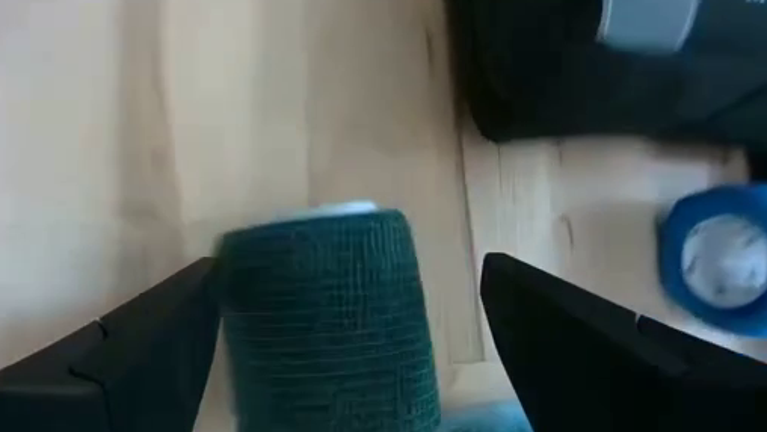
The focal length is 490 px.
Depth to the dark green bandage roll at (328,314), please.

103 millimetres

What's the forward offset of the blue roll at (723,259) from the fingertips along the tool axis?

43 millimetres

need to line the fingers up with the blue roll at (723,259), which way, left or right?

Right

L/R offset to the dark green bandage roll at (328,314) from the tips?

Left: 9 millimetres

